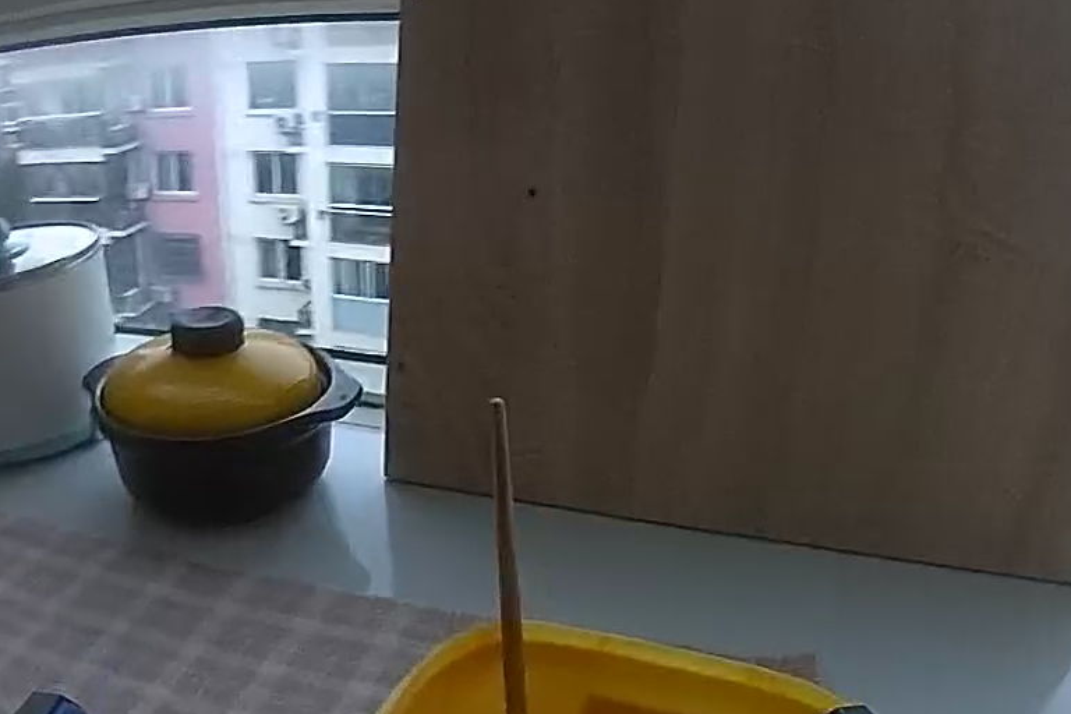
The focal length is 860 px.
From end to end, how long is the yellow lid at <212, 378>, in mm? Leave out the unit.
143

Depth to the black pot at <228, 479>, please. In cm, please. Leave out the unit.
52.1

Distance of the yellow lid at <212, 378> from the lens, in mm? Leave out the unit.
523

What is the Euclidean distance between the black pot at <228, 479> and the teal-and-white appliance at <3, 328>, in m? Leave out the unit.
0.211

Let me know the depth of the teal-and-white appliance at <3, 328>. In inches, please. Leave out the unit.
21.7

